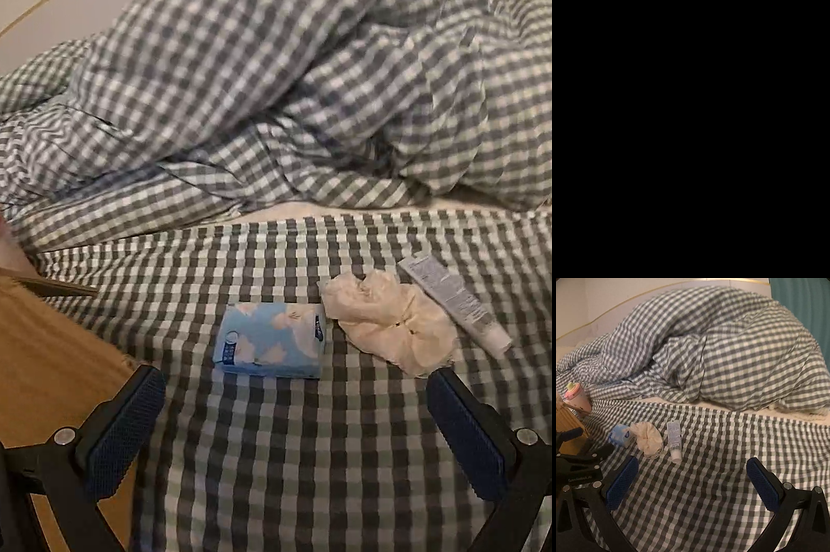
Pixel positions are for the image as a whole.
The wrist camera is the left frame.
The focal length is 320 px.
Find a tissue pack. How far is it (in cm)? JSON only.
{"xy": [273, 346], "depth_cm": 20.6}
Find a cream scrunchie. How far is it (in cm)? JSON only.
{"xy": [389, 328], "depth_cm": 19.9}
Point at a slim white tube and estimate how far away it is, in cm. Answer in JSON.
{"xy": [454, 304], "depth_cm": 22.1}
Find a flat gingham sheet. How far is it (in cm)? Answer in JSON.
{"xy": [359, 466], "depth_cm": 16.4}
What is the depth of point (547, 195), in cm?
23.9
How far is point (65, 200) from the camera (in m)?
0.301
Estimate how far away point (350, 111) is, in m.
0.249
